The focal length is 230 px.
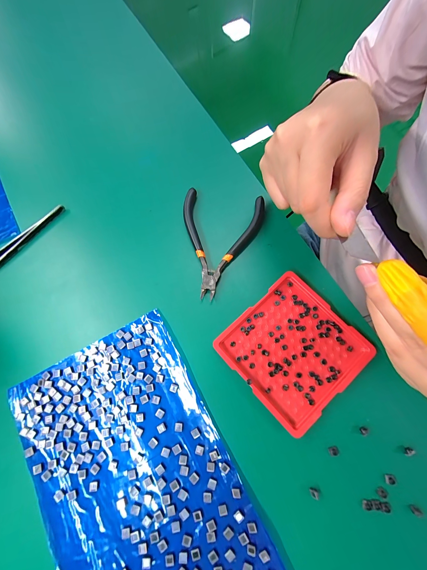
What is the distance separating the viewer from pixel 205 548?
0.566ft

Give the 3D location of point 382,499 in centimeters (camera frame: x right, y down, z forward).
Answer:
(12.9, 16.4, 17.6)

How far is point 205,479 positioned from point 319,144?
0.250m

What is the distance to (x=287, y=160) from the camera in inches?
5.97

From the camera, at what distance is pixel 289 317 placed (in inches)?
8.36

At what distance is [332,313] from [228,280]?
10.0cm

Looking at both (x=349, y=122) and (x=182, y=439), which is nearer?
(x=349, y=122)

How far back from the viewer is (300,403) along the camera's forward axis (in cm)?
19.4

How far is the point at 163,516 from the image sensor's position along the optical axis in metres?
0.177

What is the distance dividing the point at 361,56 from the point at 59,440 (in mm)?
476

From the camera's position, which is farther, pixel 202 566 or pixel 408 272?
pixel 202 566

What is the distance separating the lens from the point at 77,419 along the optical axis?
198 millimetres

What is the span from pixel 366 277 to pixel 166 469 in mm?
207

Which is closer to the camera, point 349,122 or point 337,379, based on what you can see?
point 349,122

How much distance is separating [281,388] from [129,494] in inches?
5.83

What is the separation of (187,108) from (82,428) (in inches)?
27.88

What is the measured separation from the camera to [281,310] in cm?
21.4

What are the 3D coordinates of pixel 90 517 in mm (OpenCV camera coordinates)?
(-98, 184, 182)

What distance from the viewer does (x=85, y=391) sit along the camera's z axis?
0.204 meters

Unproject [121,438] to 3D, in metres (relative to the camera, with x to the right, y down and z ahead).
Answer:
(-0.077, 0.129, 0.194)

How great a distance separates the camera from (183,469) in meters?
0.185
